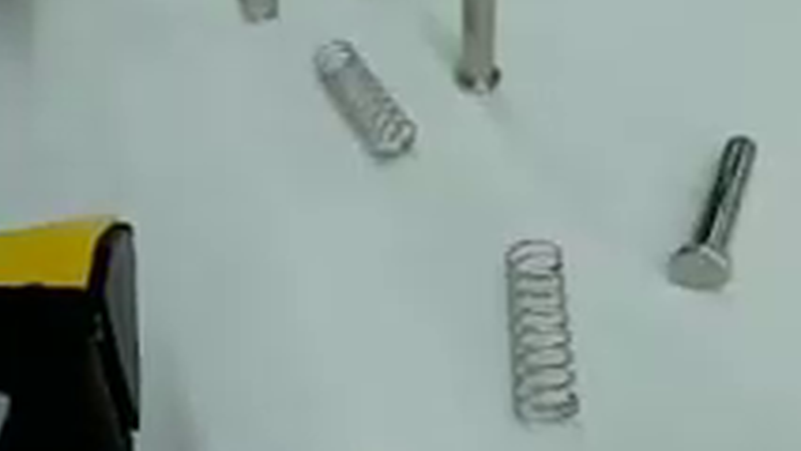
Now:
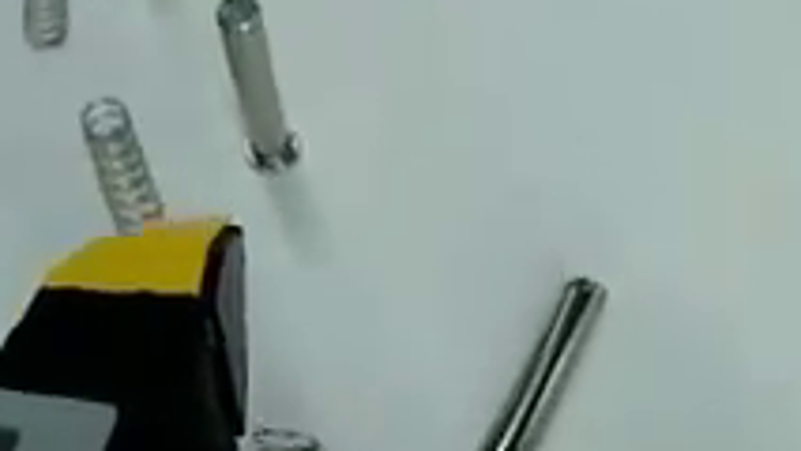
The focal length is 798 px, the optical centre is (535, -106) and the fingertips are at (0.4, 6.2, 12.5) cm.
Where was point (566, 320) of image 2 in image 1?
[733, 162]
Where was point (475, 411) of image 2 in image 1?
[681, 219]
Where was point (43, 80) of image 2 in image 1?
[266, 40]
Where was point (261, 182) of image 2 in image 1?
[470, 100]
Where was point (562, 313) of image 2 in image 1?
[730, 158]
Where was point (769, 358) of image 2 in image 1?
out of view
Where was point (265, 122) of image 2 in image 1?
[481, 47]
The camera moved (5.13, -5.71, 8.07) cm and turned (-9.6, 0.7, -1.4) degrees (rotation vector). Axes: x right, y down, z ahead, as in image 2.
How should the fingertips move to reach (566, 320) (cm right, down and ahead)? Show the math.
In image 1: (733, 162)
Lens distortion: too large to triangulate
Depth ≈ 17.5 cm
Right of the camera ≈ 0.8 cm
Down from the camera ≈ 10.4 cm
From the fingertips = (right, down, depth) − fingertips = (0.8, 10.4, 17.5) − (0.4, 6.2, 12.5) = (0.4, 4.2, 5.0) cm
If I closed now, would that point be between the fingertips? no
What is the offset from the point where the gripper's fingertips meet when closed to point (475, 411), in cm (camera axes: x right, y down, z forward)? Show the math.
In image 1: (681, 219)
Lens distortion: too large to triangulate
Depth ≈ 15.8 cm
Right of the camera ≈ -1.4 cm
Down from the camera ≈ 12.1 cm
From the fingertips = (right, down, depth) − fingertips = (-1.4, 12.1, 15.8) − (0.4, 6.2, 12.5) = (-1.8, 5.9, 3.3) cm
If I closed now, would that point be between the fingertips? no
